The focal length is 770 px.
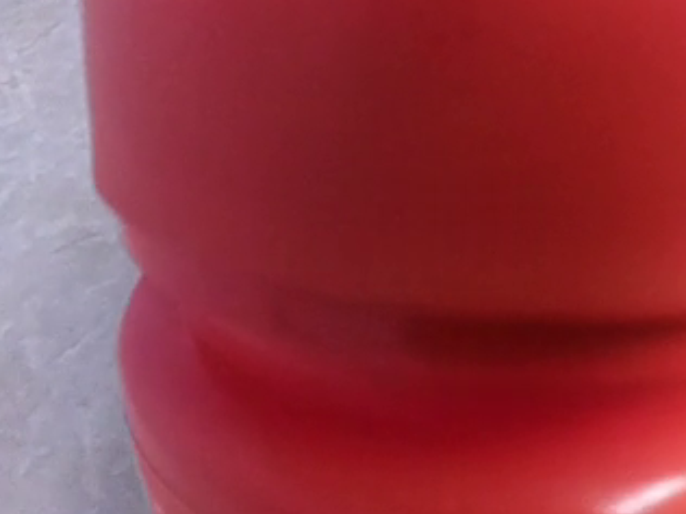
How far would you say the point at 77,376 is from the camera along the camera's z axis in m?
0.327

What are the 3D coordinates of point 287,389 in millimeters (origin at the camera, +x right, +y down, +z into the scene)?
(-4, 8, 48)

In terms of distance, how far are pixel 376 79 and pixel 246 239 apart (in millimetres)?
13

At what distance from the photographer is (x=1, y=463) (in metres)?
0.299

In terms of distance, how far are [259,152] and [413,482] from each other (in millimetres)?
21

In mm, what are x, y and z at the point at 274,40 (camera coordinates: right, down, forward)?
(-4, -11, 38)

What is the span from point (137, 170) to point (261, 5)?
0.015 metres

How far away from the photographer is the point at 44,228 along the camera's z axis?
15.90 inches

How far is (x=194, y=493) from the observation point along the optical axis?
5.2 cm

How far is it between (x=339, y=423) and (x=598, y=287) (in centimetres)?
1.8

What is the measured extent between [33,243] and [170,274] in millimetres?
379

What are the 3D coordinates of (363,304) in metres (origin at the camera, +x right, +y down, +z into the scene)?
(0.001, 0.003, 0.042)

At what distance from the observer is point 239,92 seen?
0.040 metres

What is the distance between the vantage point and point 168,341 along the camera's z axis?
5.5 cm

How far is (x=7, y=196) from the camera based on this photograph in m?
0.429

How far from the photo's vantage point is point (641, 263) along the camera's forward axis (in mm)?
37

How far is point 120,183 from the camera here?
0.050m
